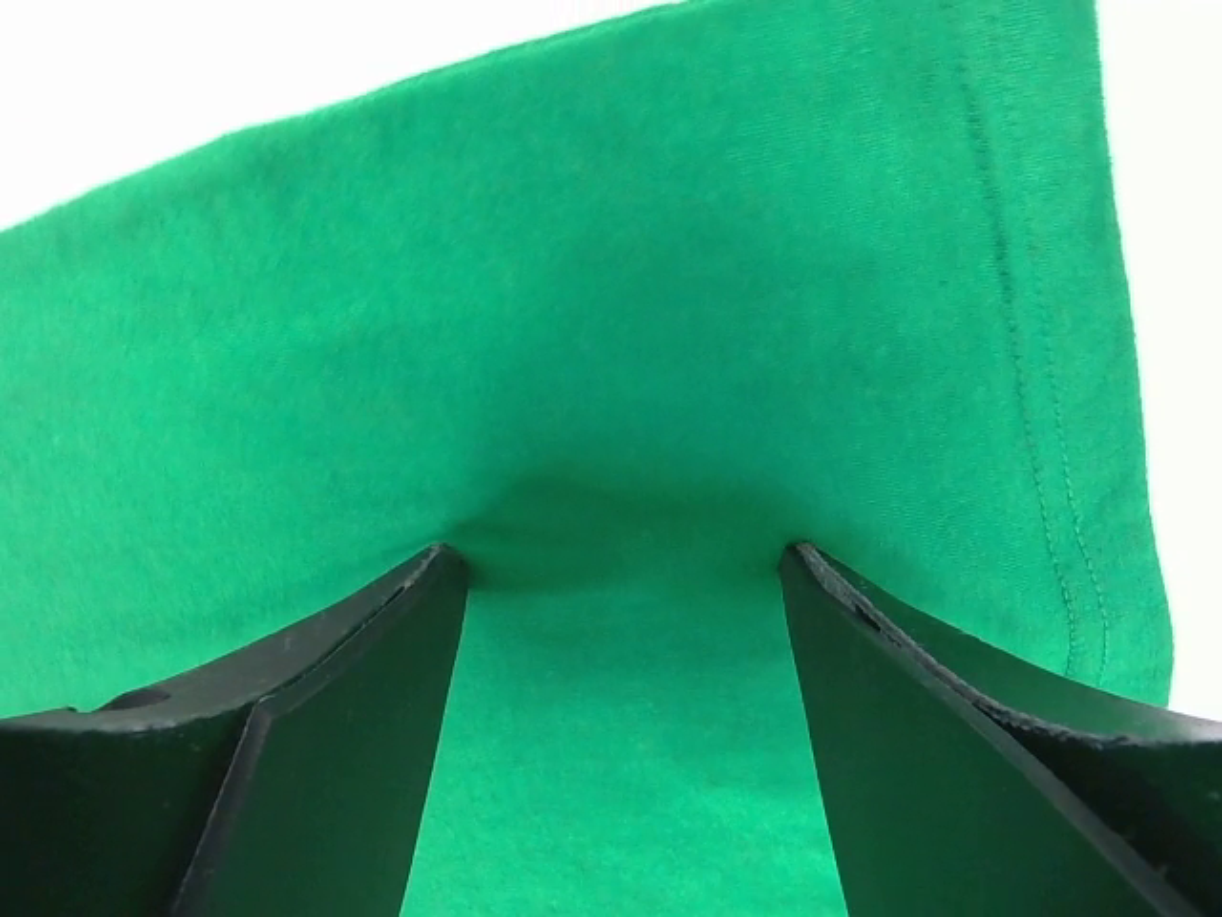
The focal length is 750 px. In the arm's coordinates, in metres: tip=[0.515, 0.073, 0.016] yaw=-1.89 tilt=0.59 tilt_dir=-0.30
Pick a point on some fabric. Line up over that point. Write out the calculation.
Fabric: at (621, 306)
Going straight down, the gripper lands at: (619, 560)
Offset right in the image ≈ 0.000 m
Offset up in the image ≈ 0.050 m
Image right, in the arm's axes = (cos(yaw), sin(yaw)) = (cos(-1.89), sin(-1.89)) = (-0.314, -0.949)
Image up, in the arm's axes = (-sin(yaw), cos(yaw)) = (0.949, -0.314)
Move = offset right · image right + offset up · image up = 0.000 · (-0.314, -0.949) + 0.050 · (0.949, -0.314) = (0.047, -0.016) m
Target = tip + move = (0.515, 0.073) + (0.047, -0.016) = (0.562, 0.057) m
Distance to move = √(0.047² + (-0.016)²) = 0.050 m
Lined up before moving (within 0.02 m)? 0.050 ≥ 0.02, so no
